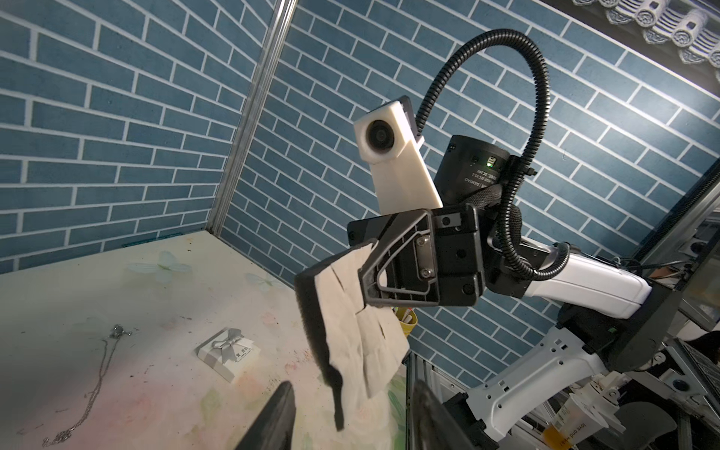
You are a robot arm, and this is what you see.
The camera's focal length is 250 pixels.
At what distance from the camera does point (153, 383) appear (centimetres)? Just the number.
36.0
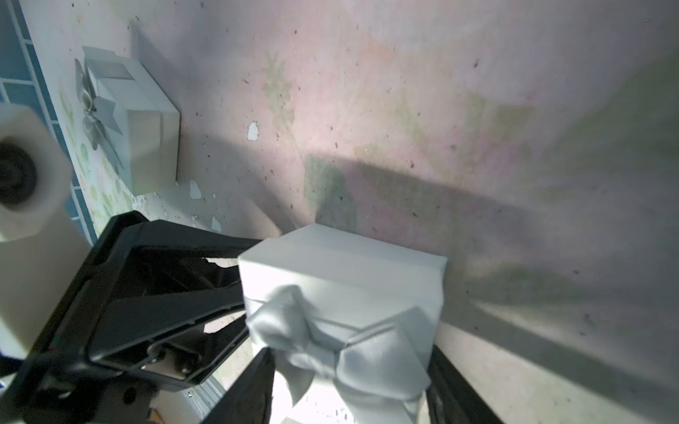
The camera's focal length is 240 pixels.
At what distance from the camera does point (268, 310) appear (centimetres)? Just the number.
8.4
